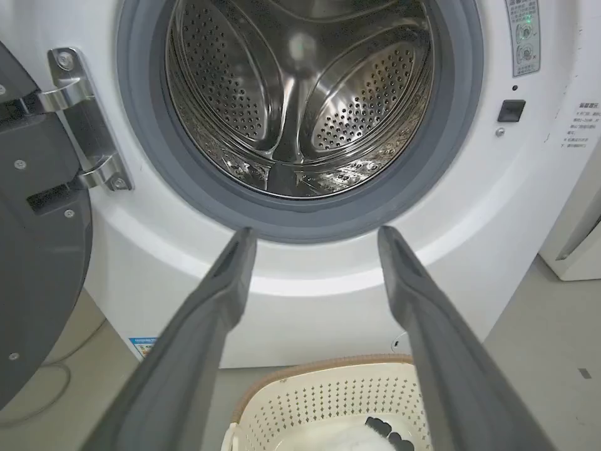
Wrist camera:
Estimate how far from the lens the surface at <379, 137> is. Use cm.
From where the picture was taken, the surface at <379, 137> is about 70.7 centimeters away.
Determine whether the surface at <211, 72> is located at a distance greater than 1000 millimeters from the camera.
No
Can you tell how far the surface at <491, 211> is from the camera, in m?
Along the camera's viewing axis, the surface at <491, 211> is 0.344 meters out.
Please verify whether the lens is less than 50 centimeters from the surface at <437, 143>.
Yes
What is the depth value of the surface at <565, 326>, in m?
In camera coordinates, the surface at <565, 326> has a depth of 0.620 meters.
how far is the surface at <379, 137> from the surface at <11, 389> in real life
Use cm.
The surface at <379, 137> lies at a distance from the surface at <11, 389> of about 72.1 centimeters.
